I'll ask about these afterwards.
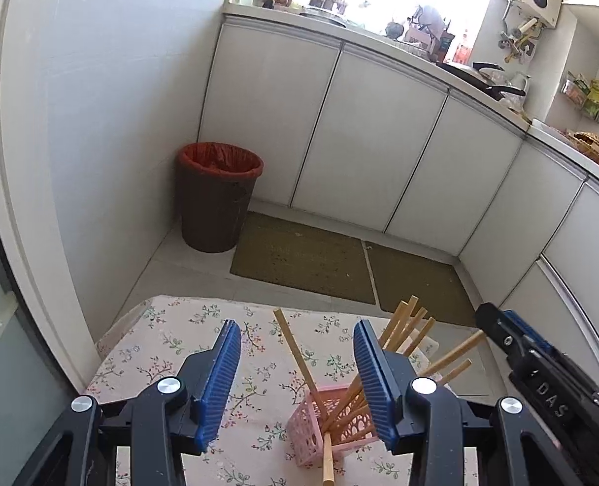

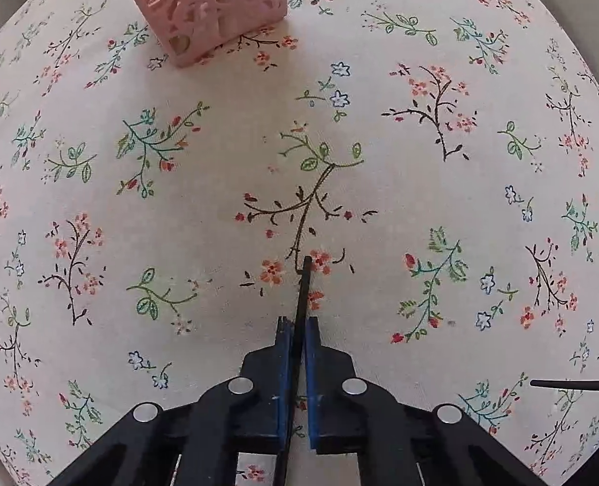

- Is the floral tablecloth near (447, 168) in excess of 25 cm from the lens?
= no
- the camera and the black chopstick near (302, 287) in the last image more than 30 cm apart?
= no
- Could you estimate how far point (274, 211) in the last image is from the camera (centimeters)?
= 12.5
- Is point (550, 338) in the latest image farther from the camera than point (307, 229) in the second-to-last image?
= no
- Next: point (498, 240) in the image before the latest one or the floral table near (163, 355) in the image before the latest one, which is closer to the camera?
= floral table near (163, 355) in the image before the latest one
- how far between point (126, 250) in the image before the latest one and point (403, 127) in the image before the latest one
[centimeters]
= 94.3
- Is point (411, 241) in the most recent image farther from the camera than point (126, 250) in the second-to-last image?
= no
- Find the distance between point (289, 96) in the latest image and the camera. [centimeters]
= 12.9
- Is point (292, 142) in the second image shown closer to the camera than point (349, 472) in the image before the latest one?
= yes
